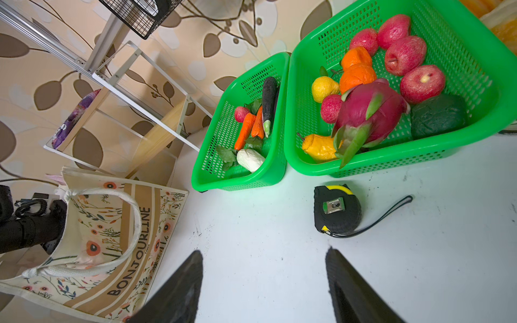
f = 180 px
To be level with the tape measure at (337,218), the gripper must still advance 13.9 cm.
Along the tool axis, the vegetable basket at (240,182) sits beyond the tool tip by 22.7 cm.
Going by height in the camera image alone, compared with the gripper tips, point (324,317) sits lower.
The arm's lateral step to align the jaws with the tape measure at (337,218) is 11.0 cm to the right.
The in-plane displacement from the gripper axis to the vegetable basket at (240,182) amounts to 4.4 cm to the left and 10.8 cm down.
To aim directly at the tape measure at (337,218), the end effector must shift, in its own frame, down.
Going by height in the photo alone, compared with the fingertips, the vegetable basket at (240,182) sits higher.
